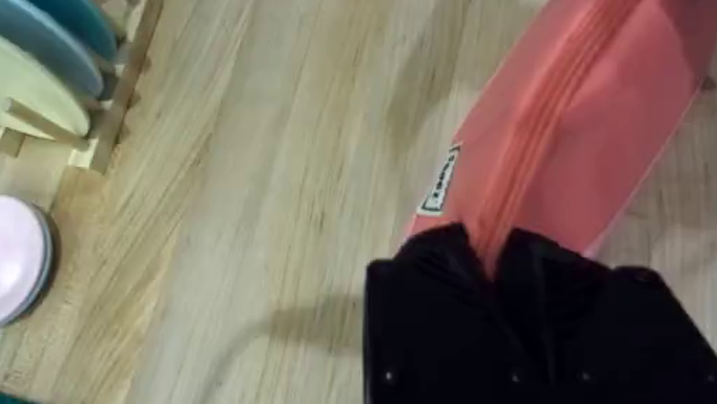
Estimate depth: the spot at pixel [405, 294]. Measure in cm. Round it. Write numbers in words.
Thirteen centimetres.
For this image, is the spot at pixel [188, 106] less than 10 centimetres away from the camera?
No.
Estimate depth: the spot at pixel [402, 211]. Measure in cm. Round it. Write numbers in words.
Twenty-eight centimetres.
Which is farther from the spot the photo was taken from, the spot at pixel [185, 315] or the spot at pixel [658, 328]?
The spot at pixel [185, 315].
